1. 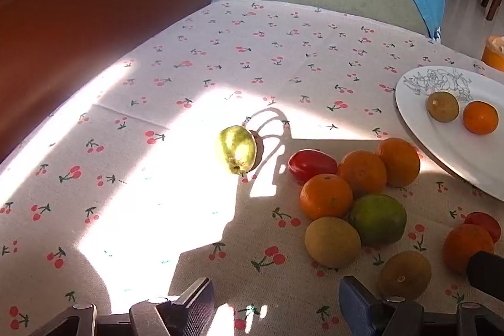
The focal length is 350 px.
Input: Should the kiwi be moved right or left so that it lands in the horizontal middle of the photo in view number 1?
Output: left
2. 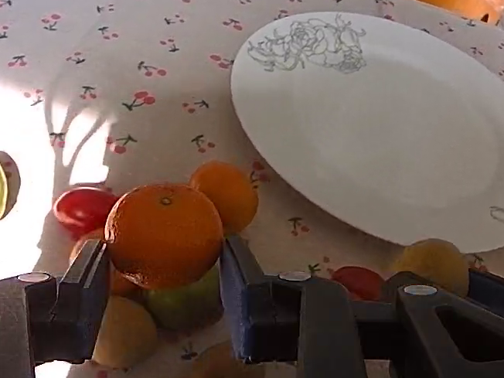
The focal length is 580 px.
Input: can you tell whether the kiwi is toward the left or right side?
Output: left
